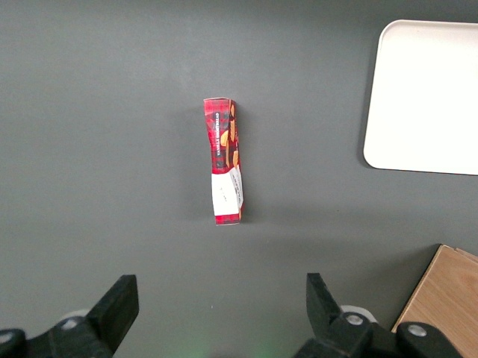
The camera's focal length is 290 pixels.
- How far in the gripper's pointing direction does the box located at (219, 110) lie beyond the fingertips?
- 30.3 centimetres
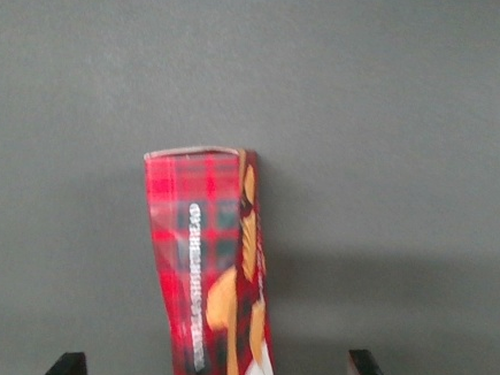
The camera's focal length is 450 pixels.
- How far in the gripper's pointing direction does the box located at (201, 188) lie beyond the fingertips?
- 1.8 centimetres
